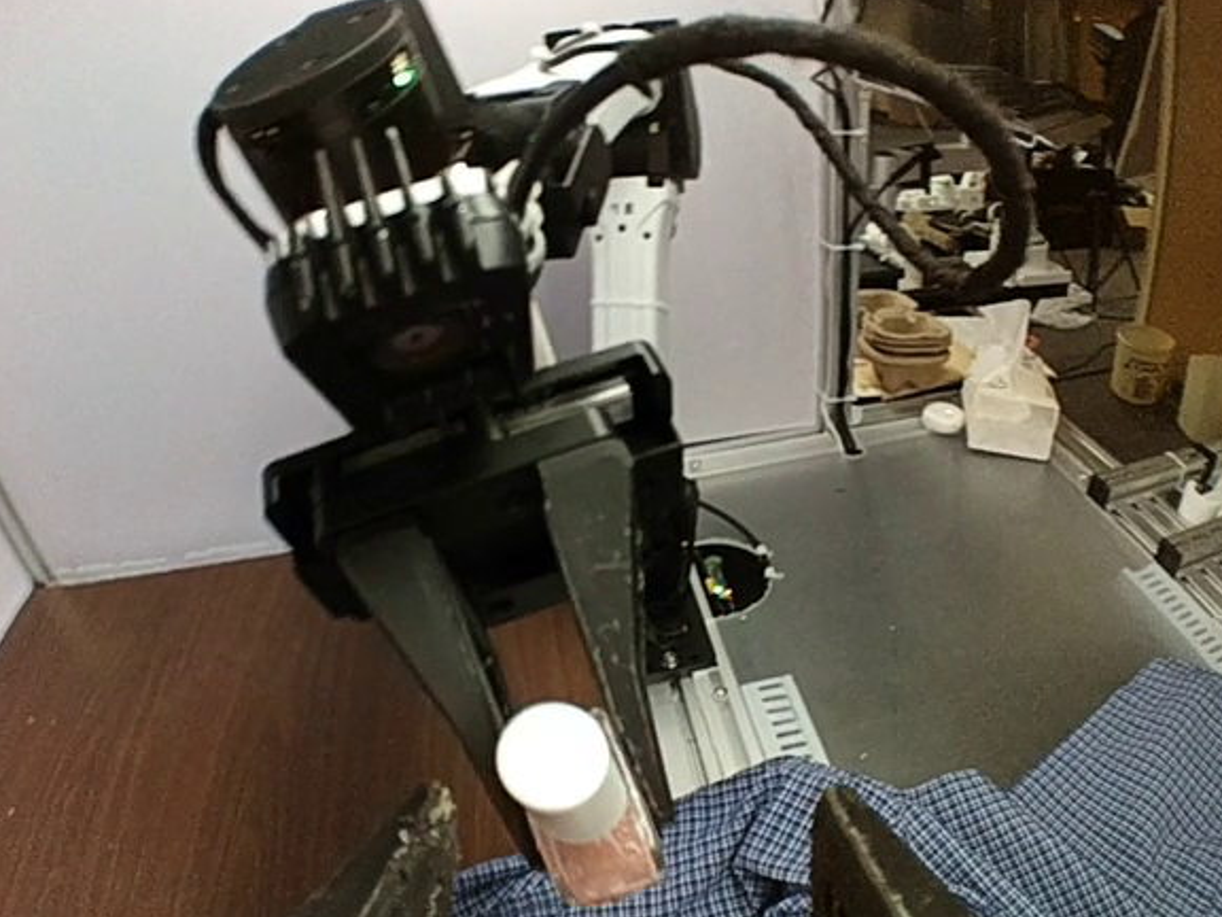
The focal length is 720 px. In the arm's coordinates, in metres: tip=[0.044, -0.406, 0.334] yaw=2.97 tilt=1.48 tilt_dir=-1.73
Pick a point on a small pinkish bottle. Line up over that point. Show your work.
Small pinkish bottle: at (559, 758)
Going straight down, the gripper lands at: (635, 822)
Gap right in the image ≈ -0.009 m
Gap up in the image ≈ 0.005 m
Image right, in the arm's axes = (cos(yaw), sin(yaw)) = (cos(2.97), sin(2.97)) = (-0.985, 0.171)
Image up, in the arm's axes = (-sin(yaw), cos(yaw)) = (-0.171, -0.985)
Move = gap right · image right + gap up · image up = -0.009 · (-0.985, 0.171) + 0.005 · (-0.171, -0.985) = (0.008, -0.006) m
New position = tip + move = (0.044, -0.406) + (0.008, -0.006) = (0.052, -0.412) m
Length of the move = √(0.008² + (-0.006)²) = 0.010 m
Lined up before moving (within 0.02 m)? 0.010 < 0.02, so yes
